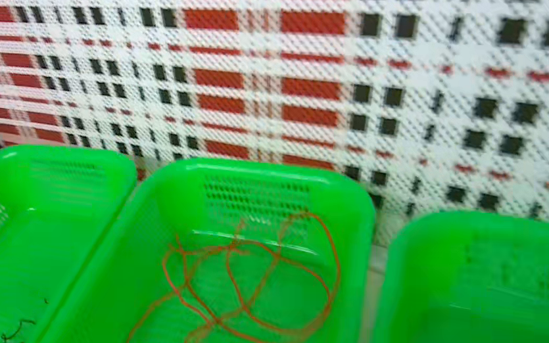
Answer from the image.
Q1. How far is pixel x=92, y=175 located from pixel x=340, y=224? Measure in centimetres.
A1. 33.6

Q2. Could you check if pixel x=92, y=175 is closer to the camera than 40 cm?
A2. no

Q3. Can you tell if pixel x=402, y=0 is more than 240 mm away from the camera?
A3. yes

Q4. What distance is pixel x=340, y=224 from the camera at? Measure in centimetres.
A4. 51.4

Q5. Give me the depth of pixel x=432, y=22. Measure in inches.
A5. 18.0

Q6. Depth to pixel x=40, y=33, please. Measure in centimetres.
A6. 62.7

